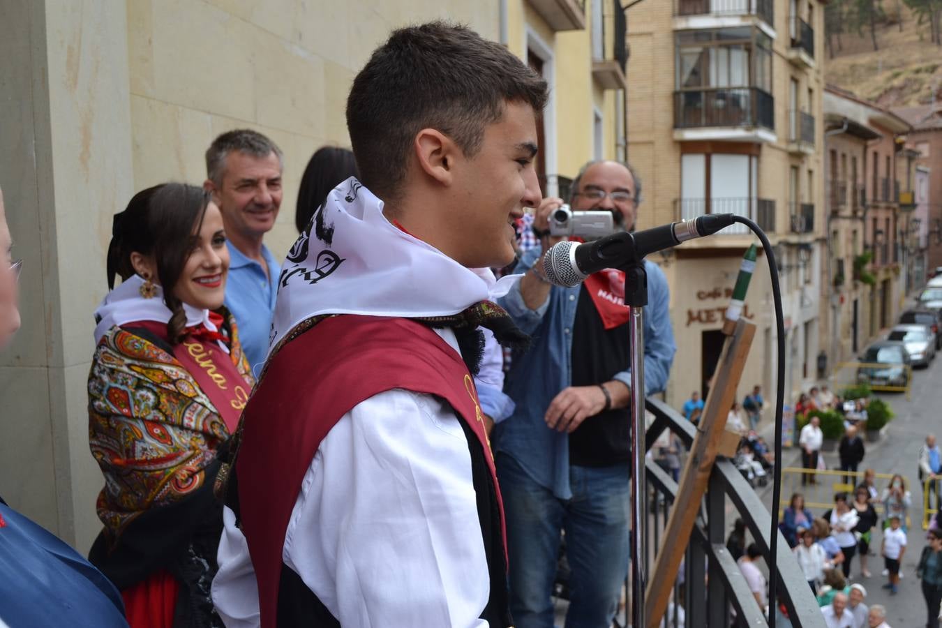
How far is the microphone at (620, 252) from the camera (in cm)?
180.5
